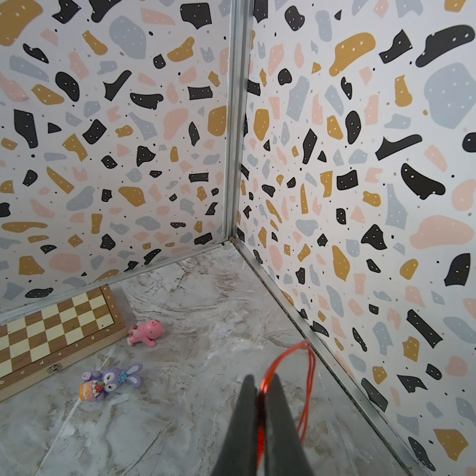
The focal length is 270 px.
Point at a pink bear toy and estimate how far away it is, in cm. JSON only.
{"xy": [144, 333], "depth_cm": 51.6}
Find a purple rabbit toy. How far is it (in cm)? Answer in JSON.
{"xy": [99, 384], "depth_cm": 43.2}
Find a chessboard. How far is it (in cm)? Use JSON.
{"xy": [9, 357], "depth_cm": 44.7}
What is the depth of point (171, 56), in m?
0.509
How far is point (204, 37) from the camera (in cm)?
52.0
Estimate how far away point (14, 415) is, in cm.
41.6
